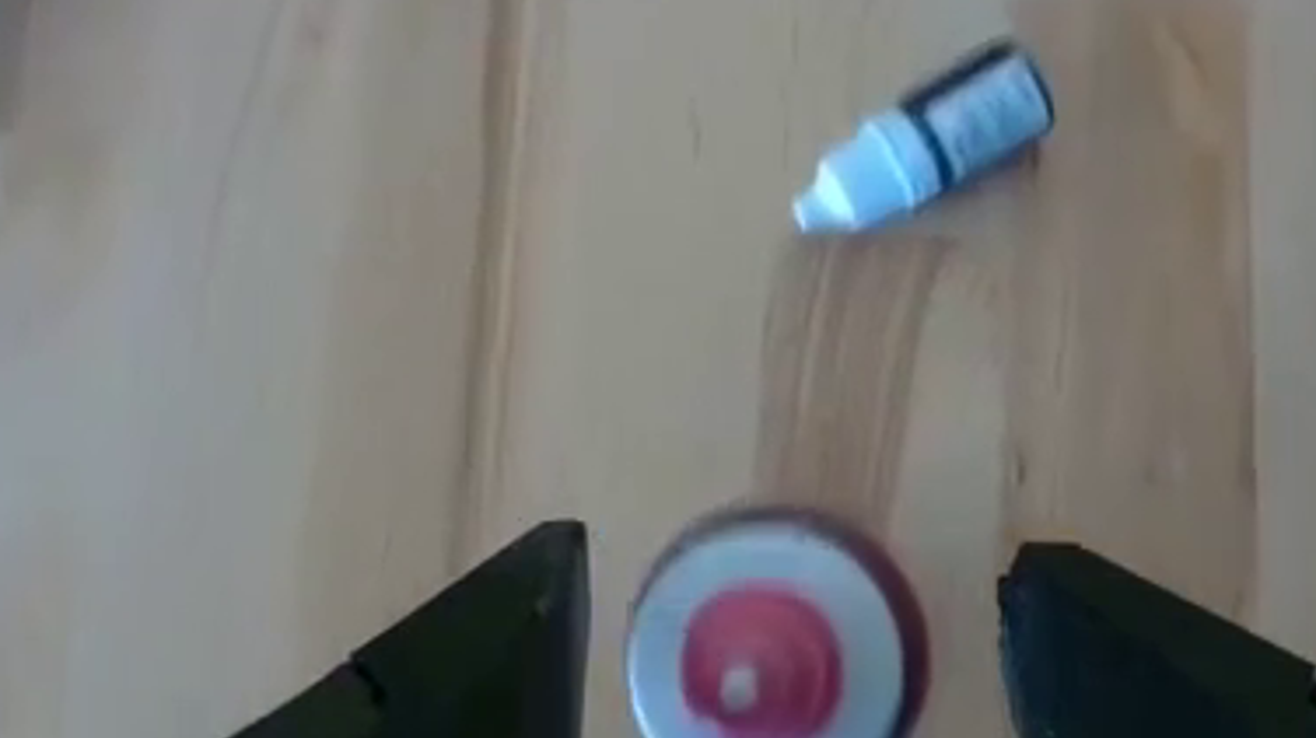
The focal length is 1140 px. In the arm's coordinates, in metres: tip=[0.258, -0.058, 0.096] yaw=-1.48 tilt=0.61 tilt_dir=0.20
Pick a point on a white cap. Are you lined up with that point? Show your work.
White cap: pixel (771, 655)
Spot straight below the gripper: (803, 576)
Gap right in the picture ≈ -0.003 m
Gap up in the picture ≈ -0.008 m
Picture right, in the arm's axes = (cos(yaw), sin(yaw)) = (cos(-1.48), sin(-1.48)) = (0.091, -0.996)
Picture up, in the arm's axes = (-sin(yaw), cos(yaw)) = (0.996, 0.091)
Move = gap right · picture right + gap up · picture up = -0.003 · (0.091, -0.996) + (-0.008) · (0.996, 0.091) = (-0.008, 0.002) m
New position = tip + move = (0.258, -0.058) + (-0.008, 0.002) = (0.250, -0.056) m
Distance to move = √((-0.008)² + 0.002²) = 0.008 m
Lined up (within 0.02 m)? 0.008 < 0.02, so yes
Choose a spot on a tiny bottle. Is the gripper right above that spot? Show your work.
Tiny bottle: pixel (929, 134)
Spot straight below the gripper: (803, 576)
Gap right in the picture ≈ 0.024 m
Gap up in the picture ≈ 0.081 m
Picture right, in the arm's axes = (cos(yaw), sin(yaw)) = (cos(-1.48), sin(-1.48)) = (0.091, -0.996)
Picture up, in the arm's axes = (-sin(yaw), cos(yaw)) = (0.996, 0.091)
Move = gap right · picture right + gap up · picture up = 0.024 · (0.091, -0.996) + 0.081 · (0.996, 0.091) = (0.083, -0.017) m
New position = tip + move = (0.258, -0.058) + (0.083, -0.017) = (0.341, -0.075) m
Distance to move = √(0.083² + (-0.017)²) = 0.085 m
Lined up (within 0.02 m)? 0.085 ≥ 0.02, so no
